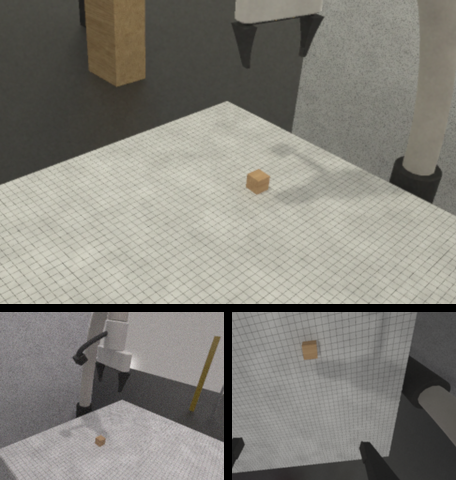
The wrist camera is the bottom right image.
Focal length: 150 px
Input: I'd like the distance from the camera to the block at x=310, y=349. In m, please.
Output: 0.288m.
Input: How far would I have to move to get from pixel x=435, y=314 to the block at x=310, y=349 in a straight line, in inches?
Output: 26.2in.
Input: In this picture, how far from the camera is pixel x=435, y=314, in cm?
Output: 72.5cm.
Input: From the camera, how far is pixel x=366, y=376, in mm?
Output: 381mm.
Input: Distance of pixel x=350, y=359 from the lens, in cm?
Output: 34.6cm.
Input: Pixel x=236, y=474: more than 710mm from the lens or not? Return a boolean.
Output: True
